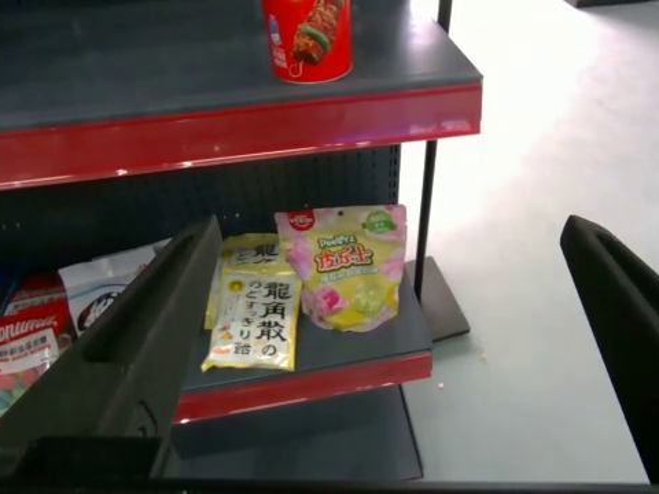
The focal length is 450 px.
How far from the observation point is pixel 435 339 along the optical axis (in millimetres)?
1314

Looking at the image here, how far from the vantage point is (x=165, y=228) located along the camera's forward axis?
80.4cm

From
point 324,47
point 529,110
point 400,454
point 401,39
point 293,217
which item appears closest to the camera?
point 324,47

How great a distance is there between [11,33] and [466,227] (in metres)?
1.468

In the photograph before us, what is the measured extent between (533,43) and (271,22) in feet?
9.836

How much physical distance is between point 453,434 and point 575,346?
478 mm

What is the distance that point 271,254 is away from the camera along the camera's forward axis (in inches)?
31.07

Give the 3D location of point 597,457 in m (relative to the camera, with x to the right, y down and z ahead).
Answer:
(0.671, 0.528, 1.086)

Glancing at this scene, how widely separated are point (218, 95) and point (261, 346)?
410 millimetres

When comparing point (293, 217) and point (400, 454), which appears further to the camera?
point (400, 454)

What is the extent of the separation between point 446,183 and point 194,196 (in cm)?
130.9

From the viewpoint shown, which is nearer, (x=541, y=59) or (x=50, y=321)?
(x=50, y=321)

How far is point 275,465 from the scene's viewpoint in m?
1.003

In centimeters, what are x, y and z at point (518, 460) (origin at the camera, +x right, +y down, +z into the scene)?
(46.9, 53.1, 109.2)

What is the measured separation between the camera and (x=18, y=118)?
0.341 metres

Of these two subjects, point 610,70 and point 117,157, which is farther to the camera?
point 610,70

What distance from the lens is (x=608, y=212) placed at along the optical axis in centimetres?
170.9

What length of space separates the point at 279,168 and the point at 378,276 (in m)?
0.257

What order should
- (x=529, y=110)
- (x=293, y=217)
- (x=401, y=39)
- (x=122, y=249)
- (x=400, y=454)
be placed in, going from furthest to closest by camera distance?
1. (x=529, y=110)
2. (x=400, y=454)
3. (x=122, y=249)
4. (x=293, y=217)
5. (x=401, y=39)

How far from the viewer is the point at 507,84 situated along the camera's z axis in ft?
7.877

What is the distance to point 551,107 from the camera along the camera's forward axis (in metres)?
2.230

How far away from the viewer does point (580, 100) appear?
2.274m

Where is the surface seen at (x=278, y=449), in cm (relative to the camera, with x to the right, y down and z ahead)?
(-11.6, 45.8, 102.4)
